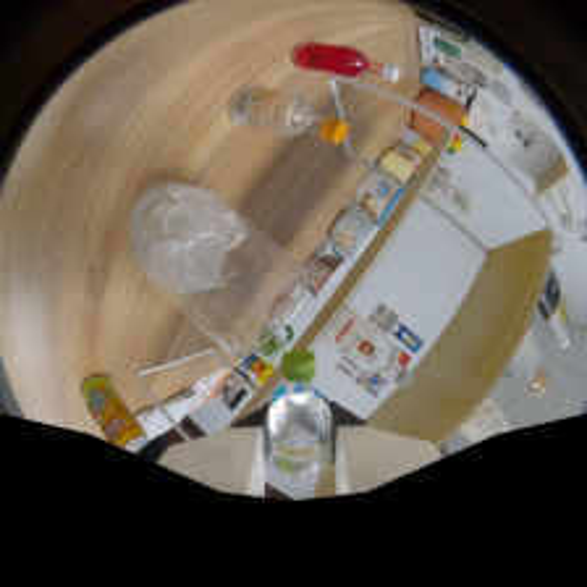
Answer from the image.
[INFO] distance from camera to the white wall panel at (433,276) (centimeters): 172.9
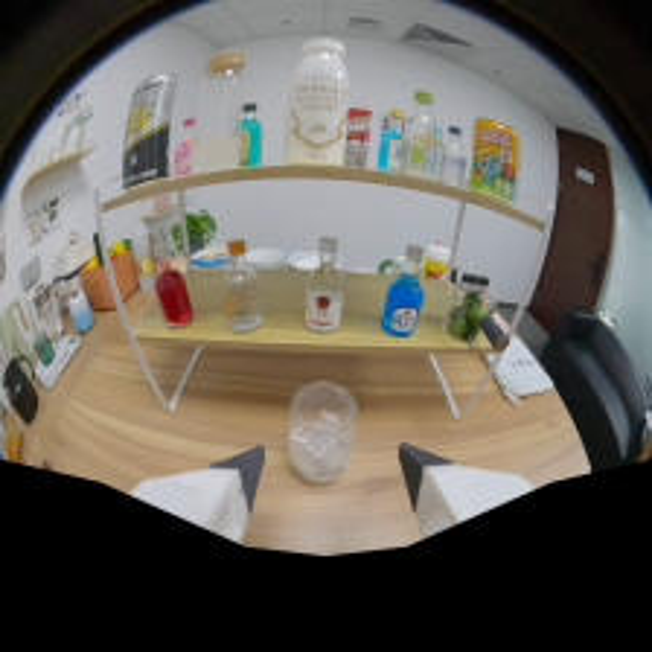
[INFO] distance from camera to the wooden table at (132,423) (centimeters): 30.4
